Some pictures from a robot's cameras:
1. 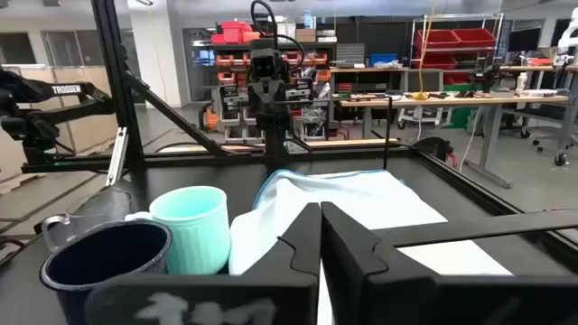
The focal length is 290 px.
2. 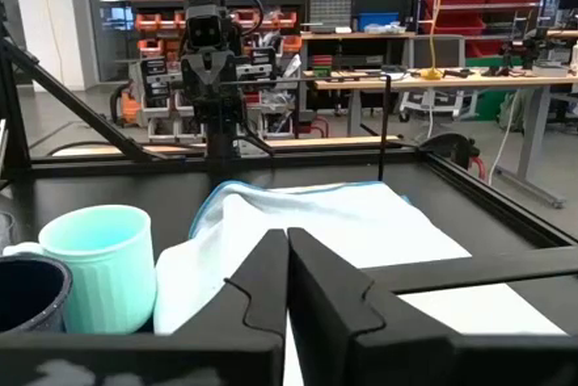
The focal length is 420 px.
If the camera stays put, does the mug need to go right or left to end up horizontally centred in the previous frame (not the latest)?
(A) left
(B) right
B
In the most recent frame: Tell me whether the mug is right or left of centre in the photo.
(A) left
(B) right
A
